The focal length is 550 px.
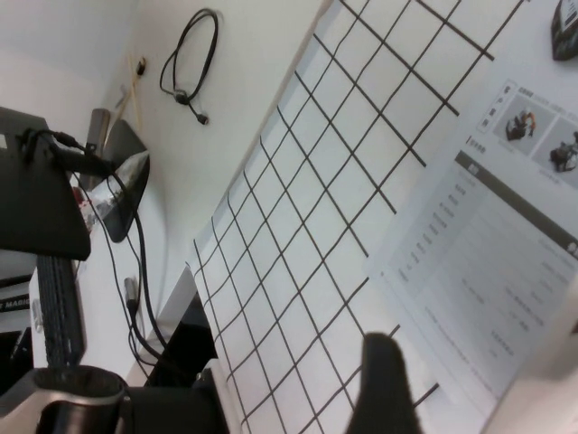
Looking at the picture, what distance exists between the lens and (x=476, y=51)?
38.4 cm

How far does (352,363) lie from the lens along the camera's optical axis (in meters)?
0.413

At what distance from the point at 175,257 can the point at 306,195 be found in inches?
9.86

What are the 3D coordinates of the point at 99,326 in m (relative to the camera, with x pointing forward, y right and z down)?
(0.827, -0.281, 0.147)

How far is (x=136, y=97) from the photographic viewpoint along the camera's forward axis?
915mm

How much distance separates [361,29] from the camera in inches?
19.34

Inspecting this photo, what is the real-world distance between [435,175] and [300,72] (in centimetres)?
23.0

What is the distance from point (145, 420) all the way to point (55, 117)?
0.810 m

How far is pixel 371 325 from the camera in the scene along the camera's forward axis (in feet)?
1.327

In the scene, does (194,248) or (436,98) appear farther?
(194,248)

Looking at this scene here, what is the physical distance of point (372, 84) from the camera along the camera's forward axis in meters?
0.465

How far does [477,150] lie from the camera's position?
1.166 feet

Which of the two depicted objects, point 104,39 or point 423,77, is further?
point 104,39

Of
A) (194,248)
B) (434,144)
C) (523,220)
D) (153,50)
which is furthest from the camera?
(153,50)

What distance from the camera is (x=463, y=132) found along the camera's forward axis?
1.209ft

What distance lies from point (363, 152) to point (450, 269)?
0.468 ft

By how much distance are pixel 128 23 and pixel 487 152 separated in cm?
86.4

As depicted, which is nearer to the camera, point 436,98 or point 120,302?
point 436,98

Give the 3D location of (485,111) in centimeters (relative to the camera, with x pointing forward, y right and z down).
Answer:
(35.7, 12.8, -7.6)

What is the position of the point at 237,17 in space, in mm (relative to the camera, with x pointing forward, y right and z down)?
(669, -61, -256)

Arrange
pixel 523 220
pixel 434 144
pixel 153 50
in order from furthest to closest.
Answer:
pixel 153 50 > pixel 434 144 > pixel 523 220

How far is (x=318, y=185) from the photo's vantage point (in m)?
0.492

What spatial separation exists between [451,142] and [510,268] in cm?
10.3
